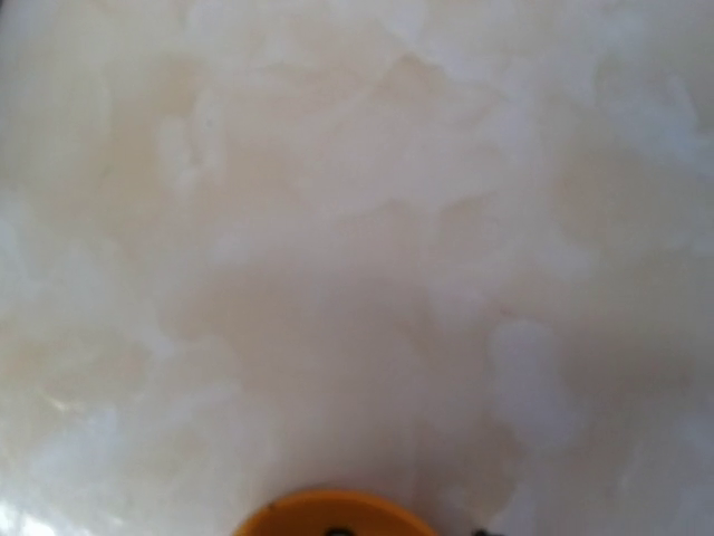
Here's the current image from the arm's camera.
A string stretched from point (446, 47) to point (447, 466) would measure 7.9 centimetres.
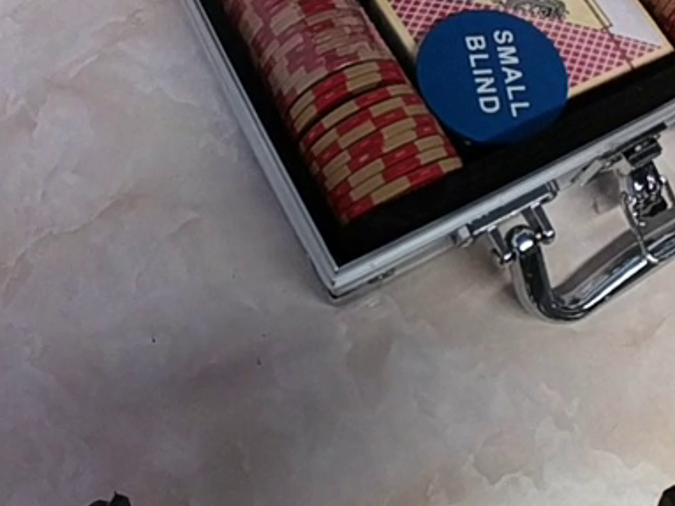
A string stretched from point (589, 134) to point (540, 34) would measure 4.0 centimetres.
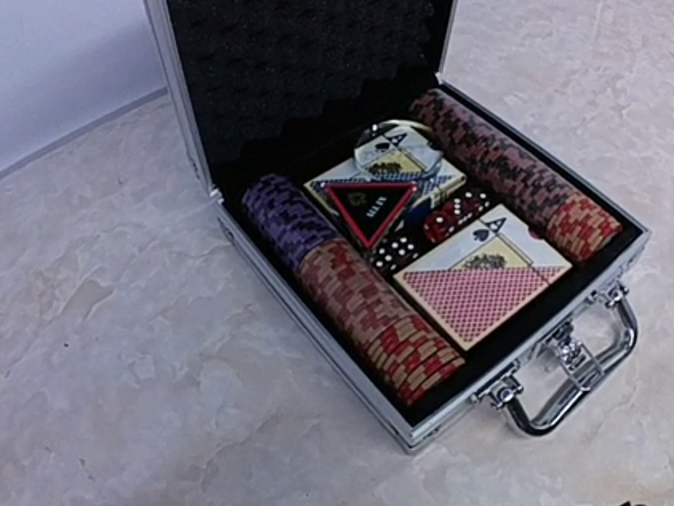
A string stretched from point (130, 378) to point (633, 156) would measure 40.6 centimetres.
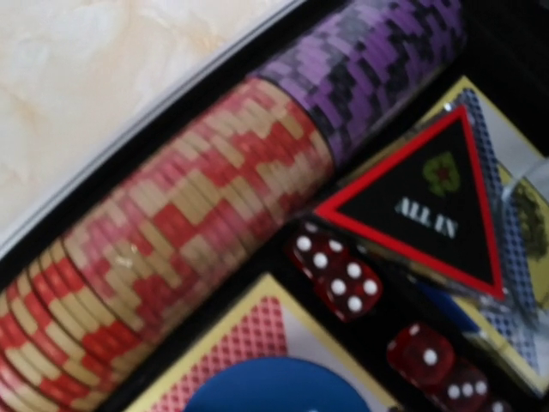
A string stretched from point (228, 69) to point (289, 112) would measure 2.8 centimetres.
